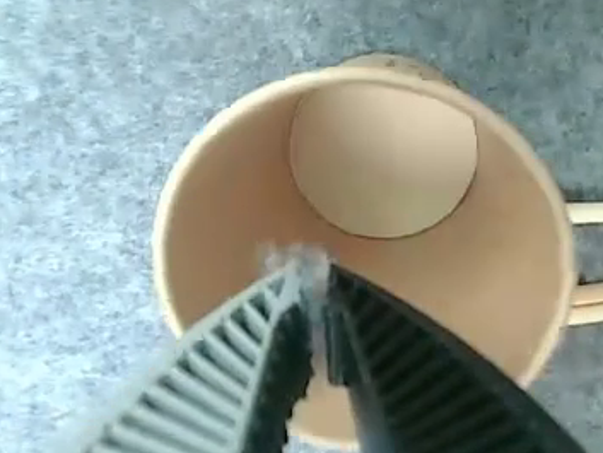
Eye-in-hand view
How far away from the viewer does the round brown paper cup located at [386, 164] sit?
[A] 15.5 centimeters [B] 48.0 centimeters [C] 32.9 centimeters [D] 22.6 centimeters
[D] 22.6 centimeters
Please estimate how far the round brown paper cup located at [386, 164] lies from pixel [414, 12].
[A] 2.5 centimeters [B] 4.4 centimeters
[B] 4.4 centimeters
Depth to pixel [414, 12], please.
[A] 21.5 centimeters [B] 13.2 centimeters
[A] 21.5 centimeters
